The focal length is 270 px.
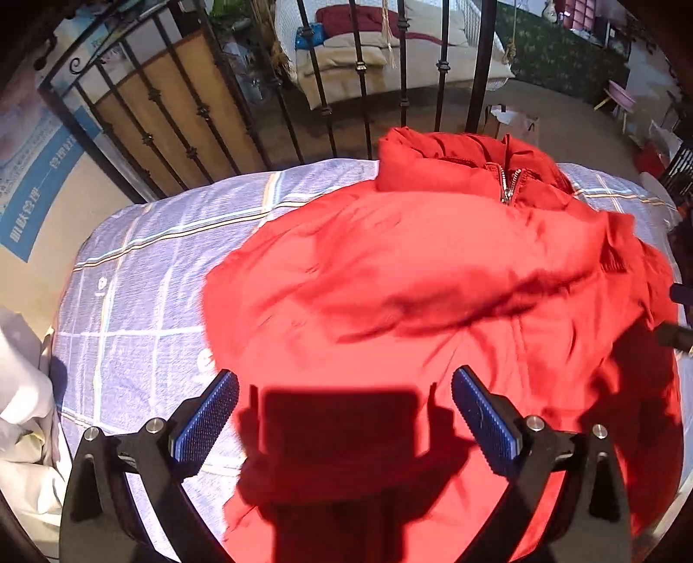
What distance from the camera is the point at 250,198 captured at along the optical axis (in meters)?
0.353

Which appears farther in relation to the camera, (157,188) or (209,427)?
(157,188)

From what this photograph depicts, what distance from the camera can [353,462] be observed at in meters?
0.157

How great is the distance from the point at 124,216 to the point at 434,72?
4.265 ft

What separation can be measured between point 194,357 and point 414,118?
139.8 cm

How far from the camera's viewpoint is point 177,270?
32.0 centimetres

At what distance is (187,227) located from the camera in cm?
34.6

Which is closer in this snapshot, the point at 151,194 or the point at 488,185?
the point at 488,185

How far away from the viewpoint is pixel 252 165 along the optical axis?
30.16 inches

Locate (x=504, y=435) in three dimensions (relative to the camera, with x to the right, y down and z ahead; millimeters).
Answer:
(49, 45, 62)

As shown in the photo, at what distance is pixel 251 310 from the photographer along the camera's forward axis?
0.674 feet

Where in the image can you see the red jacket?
[433,303]

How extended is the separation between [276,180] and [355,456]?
36.8cm

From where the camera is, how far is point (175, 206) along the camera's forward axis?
1.228 feet

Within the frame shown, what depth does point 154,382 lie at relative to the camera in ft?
0.853

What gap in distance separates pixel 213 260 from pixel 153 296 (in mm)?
116

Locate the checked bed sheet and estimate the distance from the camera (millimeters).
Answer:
(143, 277), 324 millimeters

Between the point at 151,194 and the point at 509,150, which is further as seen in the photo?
the point at 151,194

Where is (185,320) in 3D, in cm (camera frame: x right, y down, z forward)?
(-20.2, 3.8, 28.9)
